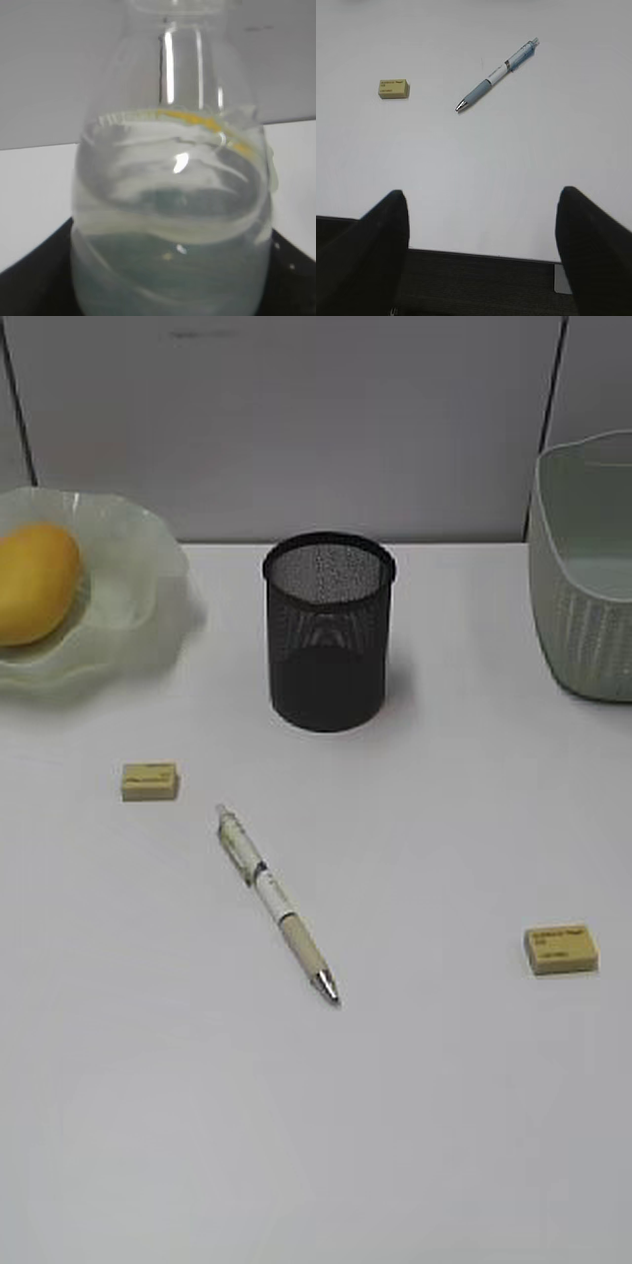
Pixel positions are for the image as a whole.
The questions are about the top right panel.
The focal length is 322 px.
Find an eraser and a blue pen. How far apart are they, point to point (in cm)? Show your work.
Eraser: at (394, 89), depth ≈ 38.6 cm
Blue pen: at (498, 74), depth ≈ 39.0 cm
Offset in the image plane ≈ 12.5 cm
Depth offset = 39.0 − 38.6 = 0.4 cm
Distance = √(offset in the image plane² + depth offset²) = √(12.5² + 0.4²) = 12.5 cm
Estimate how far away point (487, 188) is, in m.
0.335
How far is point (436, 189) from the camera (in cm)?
33.8
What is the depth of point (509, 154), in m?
0.351
